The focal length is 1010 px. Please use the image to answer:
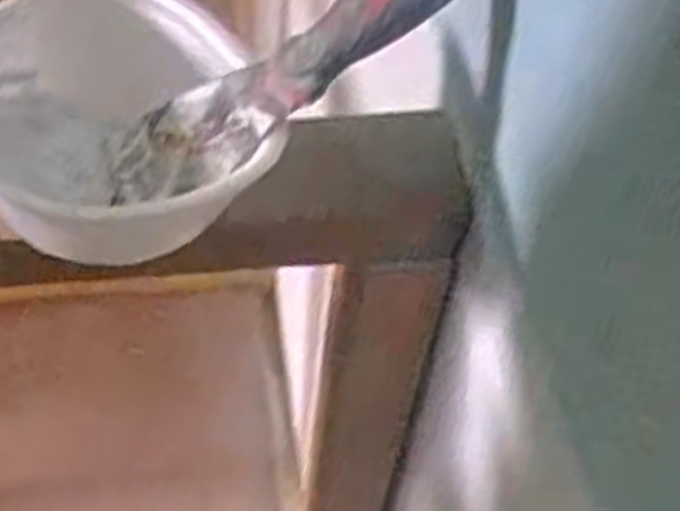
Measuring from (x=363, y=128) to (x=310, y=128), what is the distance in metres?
0.026

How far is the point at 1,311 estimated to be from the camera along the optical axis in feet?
4.762

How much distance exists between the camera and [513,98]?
67.7cm

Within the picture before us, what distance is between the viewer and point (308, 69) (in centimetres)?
38.9

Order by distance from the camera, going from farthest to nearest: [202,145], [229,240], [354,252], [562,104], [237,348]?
[237,348] > [562,104] > [354,252] > [229,240] > [202,145]

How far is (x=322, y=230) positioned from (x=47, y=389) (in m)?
1.028

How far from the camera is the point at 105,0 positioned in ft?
1.456

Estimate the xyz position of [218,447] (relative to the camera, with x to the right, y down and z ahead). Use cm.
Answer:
(-16.8, 26.2, 140.1)

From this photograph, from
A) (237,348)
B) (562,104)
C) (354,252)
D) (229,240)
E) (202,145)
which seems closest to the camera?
(202,145)

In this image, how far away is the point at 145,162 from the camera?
426 millimetres

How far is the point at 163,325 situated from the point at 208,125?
3.429ft

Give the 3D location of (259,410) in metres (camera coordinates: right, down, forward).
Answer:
(-0.111, 0.211, 1.400)

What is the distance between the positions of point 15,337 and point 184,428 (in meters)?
0.284

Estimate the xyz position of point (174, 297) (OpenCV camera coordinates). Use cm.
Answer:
(-23.3, 6.0, 142.2)

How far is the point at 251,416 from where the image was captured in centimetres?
140.2

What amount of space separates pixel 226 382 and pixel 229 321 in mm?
84

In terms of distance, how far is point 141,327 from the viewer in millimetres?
1439

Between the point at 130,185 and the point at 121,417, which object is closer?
the point at 130,185

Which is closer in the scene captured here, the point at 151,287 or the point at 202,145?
the point at 202,145

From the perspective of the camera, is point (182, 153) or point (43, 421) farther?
point (43, 421)

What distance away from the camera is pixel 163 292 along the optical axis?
1431 millimetres

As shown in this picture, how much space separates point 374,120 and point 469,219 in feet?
0.221

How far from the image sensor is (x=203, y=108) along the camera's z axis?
42.1 centimetres
